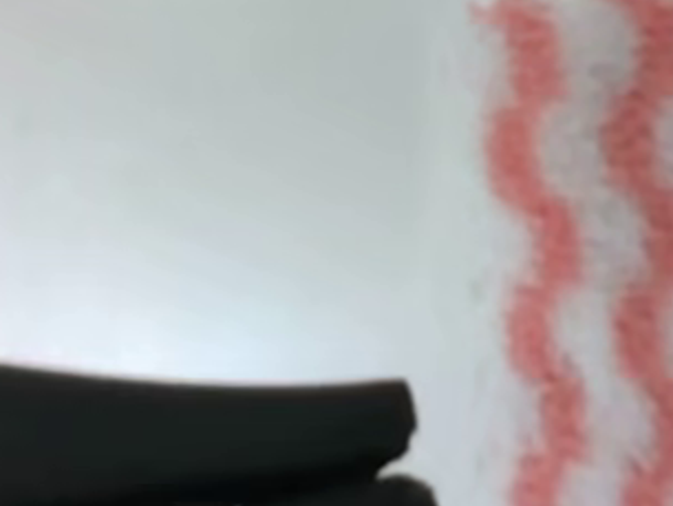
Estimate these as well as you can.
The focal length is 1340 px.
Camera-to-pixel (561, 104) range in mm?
152
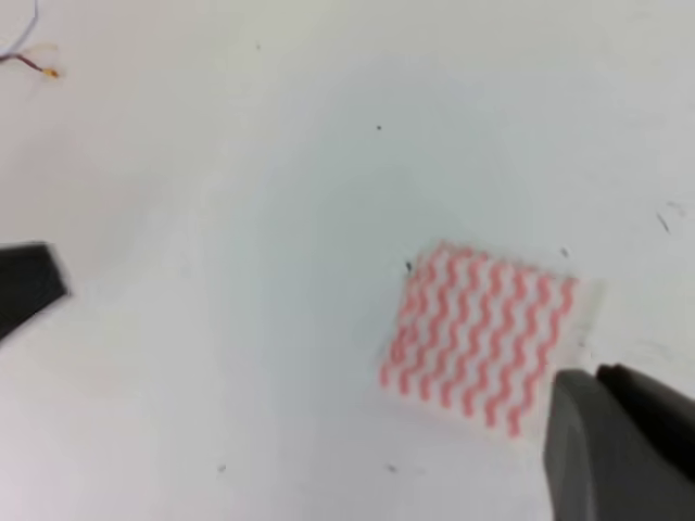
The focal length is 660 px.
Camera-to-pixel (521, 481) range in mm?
378
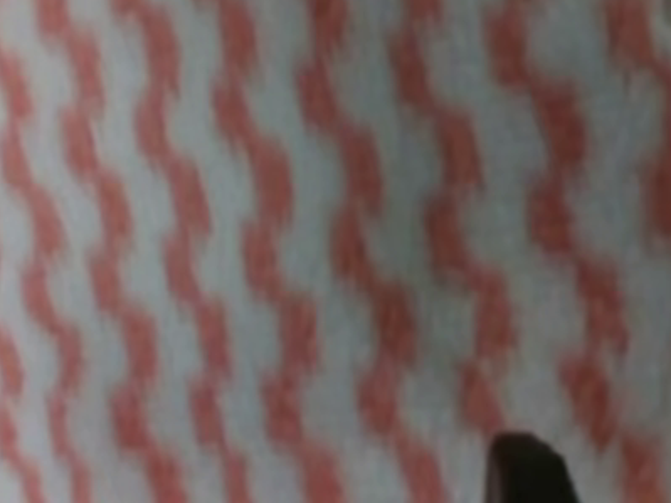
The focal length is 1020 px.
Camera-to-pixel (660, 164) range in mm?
132
